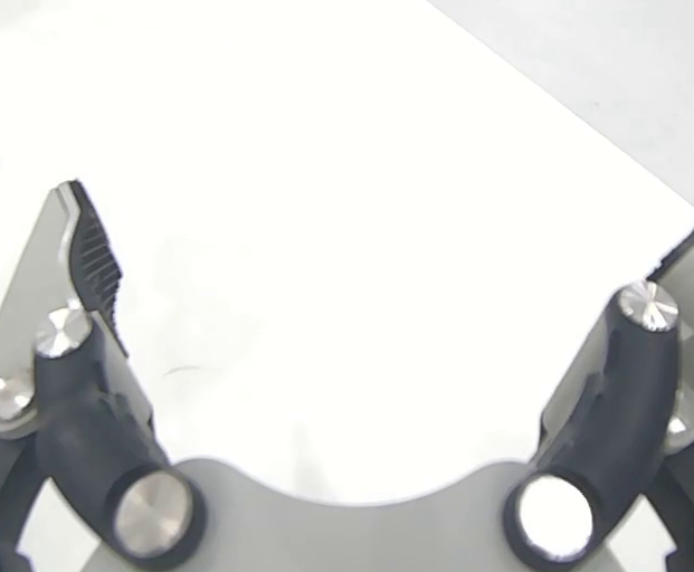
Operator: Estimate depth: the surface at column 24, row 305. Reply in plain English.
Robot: The surface at column 24, row 305 lies at roughly 9.6 centimetres from the camera.
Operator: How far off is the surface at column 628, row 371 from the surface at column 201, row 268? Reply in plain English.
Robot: Measured in 3D, the distance from the surface at column 201, row 268 to the surface at column 628, row 371 is 30.7 centimetres.
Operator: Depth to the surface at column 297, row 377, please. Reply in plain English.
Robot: From the lens, the surface at column 297, row 377 is about 32.1 centimetres away.
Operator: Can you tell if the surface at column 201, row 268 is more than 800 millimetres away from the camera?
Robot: no
